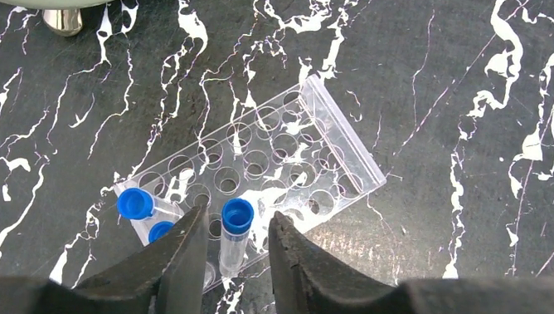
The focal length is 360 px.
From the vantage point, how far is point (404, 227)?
234 mm

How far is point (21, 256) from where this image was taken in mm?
208

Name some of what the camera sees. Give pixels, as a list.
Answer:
- blue-capped tube (235,237)
- clear rack (286,159)

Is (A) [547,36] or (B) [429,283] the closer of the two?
(B) [429,283]

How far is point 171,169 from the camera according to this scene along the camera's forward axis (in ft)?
0.750

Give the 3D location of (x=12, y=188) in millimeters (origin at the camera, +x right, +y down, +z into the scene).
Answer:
(-174, 21, 217)

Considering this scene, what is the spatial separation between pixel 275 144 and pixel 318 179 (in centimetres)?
3.6

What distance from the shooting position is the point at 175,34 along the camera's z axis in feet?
0.827

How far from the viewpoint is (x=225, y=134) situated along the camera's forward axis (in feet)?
0.779

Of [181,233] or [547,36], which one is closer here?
[181,233]

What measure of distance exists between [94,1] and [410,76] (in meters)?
0.214

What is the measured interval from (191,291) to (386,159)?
170mm

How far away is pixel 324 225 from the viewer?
23.0cm

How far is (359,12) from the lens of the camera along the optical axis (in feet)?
0.880

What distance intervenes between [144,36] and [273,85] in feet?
0.320

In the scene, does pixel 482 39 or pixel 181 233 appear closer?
pixel 181 233

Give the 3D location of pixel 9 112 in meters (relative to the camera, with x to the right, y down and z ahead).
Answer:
(-0.183, -0.031, 0.228)

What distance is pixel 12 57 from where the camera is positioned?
23.8 cm
